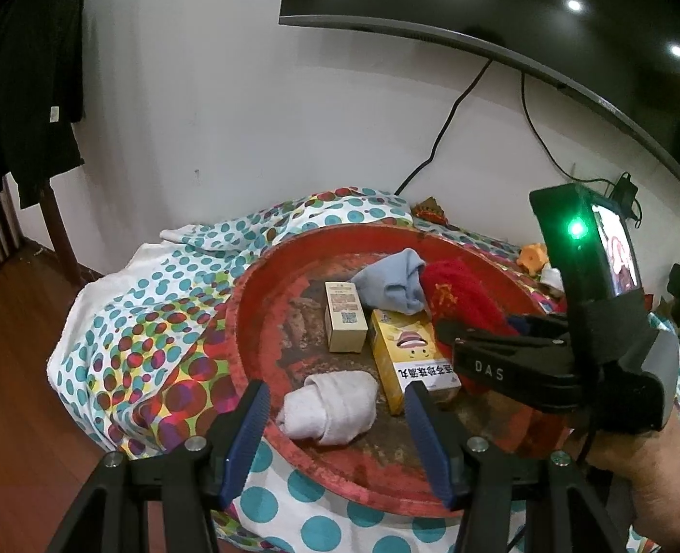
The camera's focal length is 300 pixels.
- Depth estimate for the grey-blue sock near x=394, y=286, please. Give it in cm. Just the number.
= 22.6
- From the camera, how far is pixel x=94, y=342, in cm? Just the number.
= 33.1
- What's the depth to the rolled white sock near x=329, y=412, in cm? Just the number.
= 16.5
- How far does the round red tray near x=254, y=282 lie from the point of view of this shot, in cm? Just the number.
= 26.4
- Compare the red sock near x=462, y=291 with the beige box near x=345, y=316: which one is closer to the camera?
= red sock
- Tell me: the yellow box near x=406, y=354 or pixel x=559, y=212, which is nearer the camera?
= pixel x=559, y=212
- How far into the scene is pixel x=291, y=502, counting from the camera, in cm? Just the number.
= 14.2
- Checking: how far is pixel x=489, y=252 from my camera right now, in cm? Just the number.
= 45.0
